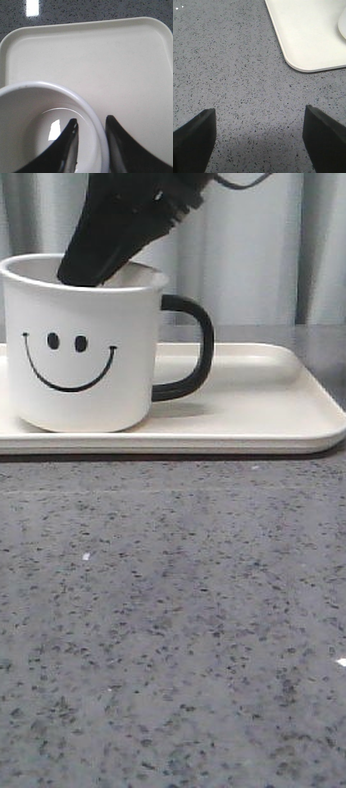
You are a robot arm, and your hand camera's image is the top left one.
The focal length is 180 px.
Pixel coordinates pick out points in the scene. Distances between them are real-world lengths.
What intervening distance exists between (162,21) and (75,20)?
12.2 centimetres

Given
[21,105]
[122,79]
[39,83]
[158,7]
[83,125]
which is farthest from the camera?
[158,7]

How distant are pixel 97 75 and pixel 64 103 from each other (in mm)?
63

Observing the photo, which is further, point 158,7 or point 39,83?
point 158,7

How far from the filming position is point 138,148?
3.05 inches

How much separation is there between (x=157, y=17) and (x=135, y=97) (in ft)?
0.41

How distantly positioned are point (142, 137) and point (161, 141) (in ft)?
0.07

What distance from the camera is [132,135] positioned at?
0.20 m

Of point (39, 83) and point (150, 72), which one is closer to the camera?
point (39, 83)

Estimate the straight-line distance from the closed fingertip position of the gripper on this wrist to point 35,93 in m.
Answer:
0.05

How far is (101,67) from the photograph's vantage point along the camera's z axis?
226 millimetres

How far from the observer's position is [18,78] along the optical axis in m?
0.22

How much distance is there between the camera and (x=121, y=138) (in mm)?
86

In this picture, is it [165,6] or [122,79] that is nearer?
[122,79]

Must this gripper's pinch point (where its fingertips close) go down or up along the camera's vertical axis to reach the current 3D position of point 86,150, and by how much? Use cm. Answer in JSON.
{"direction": "down", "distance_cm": 3.9}

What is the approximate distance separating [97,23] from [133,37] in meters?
0.05

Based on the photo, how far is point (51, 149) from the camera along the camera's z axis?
0.263ft

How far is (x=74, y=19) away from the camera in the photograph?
0.25m

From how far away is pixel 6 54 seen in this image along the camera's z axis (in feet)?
0.73

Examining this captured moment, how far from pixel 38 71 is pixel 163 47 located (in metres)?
0.17

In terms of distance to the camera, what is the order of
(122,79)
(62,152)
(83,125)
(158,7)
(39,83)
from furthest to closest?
(158,7) → (122,79) → (83,125) → (39,83) → (62,152)

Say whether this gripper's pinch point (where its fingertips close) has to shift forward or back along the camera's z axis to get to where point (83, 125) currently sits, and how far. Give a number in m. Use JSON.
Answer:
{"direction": "forward", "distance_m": 0.083}

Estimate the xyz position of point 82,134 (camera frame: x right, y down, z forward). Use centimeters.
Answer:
(-0.5, 5.3, 19.8)

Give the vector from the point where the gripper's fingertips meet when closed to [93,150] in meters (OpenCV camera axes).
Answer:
(0.002, 0.038, 0.072)

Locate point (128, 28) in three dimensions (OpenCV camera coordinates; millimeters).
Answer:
(58, -79, 240)

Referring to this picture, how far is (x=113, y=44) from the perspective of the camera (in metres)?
0.23

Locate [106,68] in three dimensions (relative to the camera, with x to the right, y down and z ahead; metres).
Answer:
(0.025, -0.023, 0.225)
